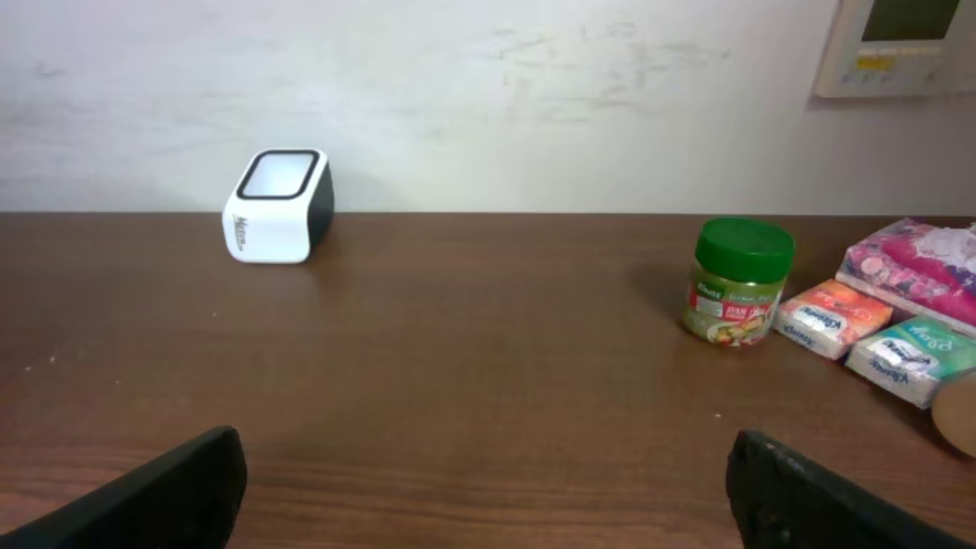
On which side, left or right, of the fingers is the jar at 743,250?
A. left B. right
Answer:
B. right
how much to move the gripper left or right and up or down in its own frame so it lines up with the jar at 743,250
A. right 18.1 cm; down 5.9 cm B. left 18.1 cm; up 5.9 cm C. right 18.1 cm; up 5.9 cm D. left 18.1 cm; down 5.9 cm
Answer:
A. right 18.1 cm; down 5.9 cm
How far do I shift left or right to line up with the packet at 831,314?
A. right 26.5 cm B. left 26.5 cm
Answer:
A. right 26.5 cm
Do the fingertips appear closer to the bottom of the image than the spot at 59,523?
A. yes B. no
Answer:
B. no
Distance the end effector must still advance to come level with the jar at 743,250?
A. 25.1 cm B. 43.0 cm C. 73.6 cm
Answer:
A. 25.1 cm
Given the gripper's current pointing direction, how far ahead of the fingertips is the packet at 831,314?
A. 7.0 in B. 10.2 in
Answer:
B. 10.2 in
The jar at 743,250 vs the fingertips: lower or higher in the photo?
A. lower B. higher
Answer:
B. higher
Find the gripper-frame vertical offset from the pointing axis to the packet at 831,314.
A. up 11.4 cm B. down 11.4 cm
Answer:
B. down 11.4 cm
